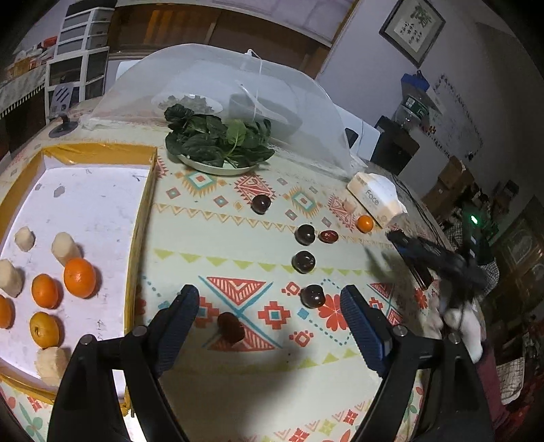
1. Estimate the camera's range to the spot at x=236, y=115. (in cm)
41 centimeters
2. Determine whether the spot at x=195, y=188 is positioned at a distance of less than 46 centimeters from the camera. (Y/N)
Y
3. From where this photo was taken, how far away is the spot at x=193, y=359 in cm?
15 centimeters
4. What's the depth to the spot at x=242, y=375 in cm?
16 centimeters
